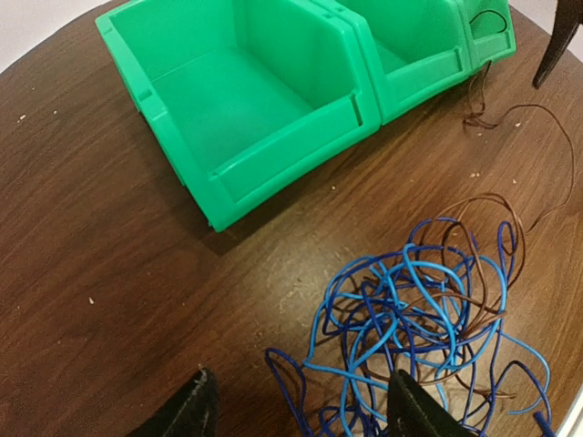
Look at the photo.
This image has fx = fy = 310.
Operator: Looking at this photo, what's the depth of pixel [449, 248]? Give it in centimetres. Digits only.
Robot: 18.2
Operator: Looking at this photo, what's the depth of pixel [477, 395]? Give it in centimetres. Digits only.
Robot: 14.7
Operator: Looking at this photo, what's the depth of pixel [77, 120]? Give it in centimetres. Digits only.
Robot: 21.5
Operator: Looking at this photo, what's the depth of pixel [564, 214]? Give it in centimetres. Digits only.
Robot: 19.9
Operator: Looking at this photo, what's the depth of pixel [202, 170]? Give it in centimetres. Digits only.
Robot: 13.6
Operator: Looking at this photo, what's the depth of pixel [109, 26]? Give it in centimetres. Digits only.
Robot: 14.7
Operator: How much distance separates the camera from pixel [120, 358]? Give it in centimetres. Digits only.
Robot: 14.8
